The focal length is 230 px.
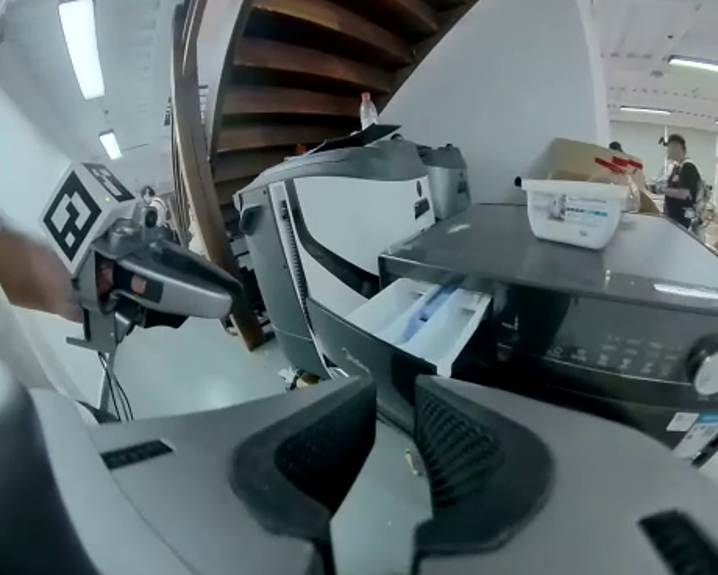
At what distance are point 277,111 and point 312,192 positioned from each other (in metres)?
0.993

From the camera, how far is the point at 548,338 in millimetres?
222

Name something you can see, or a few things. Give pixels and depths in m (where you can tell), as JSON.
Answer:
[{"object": "drawer", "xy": [428, 316], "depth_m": 0.313}, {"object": "dial", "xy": [714, 366]}]

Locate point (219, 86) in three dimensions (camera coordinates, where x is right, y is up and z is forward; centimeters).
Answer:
(-68.5, 89.3, 80.7)

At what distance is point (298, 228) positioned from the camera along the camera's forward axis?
26.90 inches

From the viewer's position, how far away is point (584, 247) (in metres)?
0.258

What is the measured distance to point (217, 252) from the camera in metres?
1.362

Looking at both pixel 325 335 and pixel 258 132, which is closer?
pixel 325 335

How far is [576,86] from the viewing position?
0.726 metres

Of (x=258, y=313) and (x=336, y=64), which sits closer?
(x=336, y=64)

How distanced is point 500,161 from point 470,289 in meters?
1.483

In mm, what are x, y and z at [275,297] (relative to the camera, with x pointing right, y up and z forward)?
(-326, -42, 915)

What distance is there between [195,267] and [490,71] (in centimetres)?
182.4

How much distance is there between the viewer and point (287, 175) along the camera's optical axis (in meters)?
0.638

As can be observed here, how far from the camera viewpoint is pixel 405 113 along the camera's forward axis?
1.480 meters

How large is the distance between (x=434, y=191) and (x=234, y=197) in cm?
93.7

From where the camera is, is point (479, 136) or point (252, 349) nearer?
point (479, 136)

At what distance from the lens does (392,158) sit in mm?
618
